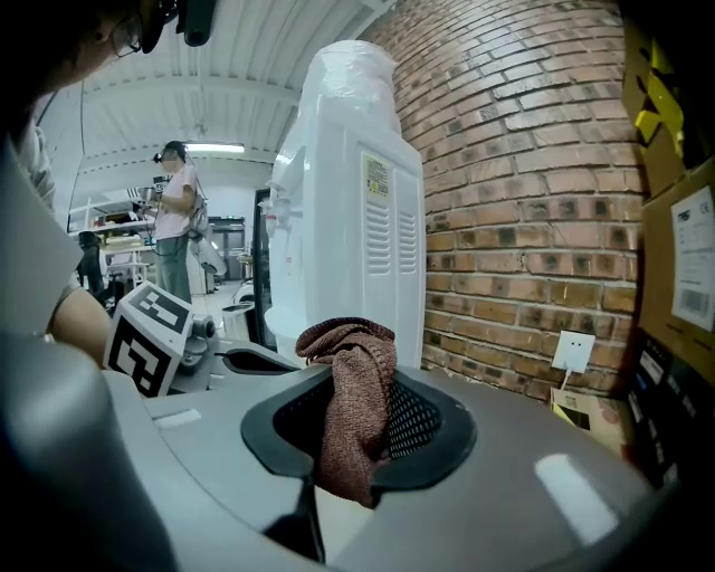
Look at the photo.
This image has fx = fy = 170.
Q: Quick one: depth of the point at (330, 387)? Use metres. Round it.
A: Approximately 0.09 metres.
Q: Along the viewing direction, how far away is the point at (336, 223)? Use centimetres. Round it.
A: Approximately 22 centimetres.
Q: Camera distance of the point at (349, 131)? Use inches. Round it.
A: Approximately 8 inches.
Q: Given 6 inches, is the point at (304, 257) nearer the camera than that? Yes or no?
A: No.
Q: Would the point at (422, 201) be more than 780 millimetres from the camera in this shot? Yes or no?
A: No.
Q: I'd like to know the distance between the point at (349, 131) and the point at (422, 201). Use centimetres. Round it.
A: Approximately 22 centimetres.
